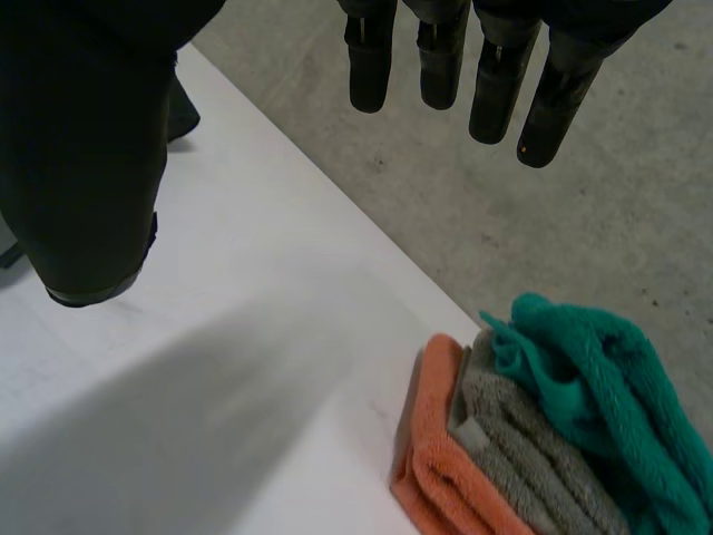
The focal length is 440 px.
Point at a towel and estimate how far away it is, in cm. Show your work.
Location: (538, 470)
Edge pixels: (491, 478), (555, 432)
Size in the image = √((555 − 491)² + (478 − 432)²) = 79 px
Actual size ≈ 4.8 cm
Depth = focal length × actual size ÷ size in the image = 440 × 4.8 ÷ 79 = 26.7 cm
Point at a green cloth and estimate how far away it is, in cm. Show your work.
Location: (591, 367)
Edge pixels: (572, 443), (662, 367)
Size in the image = √((662 − 572)² + (443 − 367)²) = 118 px
Actual size ≈ 6.7 cm
Depth = focal length × actual size ÷ size in the image = 440 × 6.7 ÷ 118 = 25.0 cm
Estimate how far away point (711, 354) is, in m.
0.615
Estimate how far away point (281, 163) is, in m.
0.614
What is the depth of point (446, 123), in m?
0.652
